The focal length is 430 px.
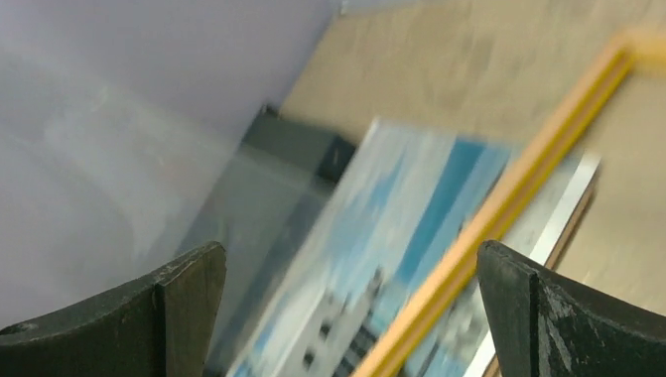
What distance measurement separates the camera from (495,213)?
1.121ft

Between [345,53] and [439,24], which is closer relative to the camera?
[439,24]

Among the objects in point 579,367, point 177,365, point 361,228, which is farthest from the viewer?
point 361,228

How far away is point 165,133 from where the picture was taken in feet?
2.591

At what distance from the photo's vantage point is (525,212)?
340 mm

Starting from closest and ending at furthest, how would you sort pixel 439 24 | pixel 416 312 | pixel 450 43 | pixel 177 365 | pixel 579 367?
pixel 579 367 → pixel 177 365 → pixel 416 312 → pixel 450 43 → pixel 439 24

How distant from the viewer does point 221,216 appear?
690 millimetres

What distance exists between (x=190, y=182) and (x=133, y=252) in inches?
6.45

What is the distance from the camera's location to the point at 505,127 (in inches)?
15.89

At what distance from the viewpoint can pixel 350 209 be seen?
1.686ft

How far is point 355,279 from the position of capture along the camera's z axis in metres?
0.452

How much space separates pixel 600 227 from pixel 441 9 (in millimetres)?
399

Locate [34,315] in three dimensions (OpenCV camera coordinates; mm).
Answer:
(-510, 219, 749)

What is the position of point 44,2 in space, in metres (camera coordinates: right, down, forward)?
(-0.432, -0.278, 0.673)

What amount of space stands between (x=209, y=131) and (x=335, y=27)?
30.8 centimetres

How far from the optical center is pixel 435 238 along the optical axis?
15.71 inches

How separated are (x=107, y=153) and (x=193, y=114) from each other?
158 mm

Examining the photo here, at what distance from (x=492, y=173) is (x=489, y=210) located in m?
0.054

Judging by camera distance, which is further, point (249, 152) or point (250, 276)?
point (249, 152)

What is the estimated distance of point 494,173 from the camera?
0.383m

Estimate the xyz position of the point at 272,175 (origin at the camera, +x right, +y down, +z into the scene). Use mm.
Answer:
(-86, -19, 625)

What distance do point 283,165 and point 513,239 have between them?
0.358 metres

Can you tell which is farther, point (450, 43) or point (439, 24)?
point (439, 24)
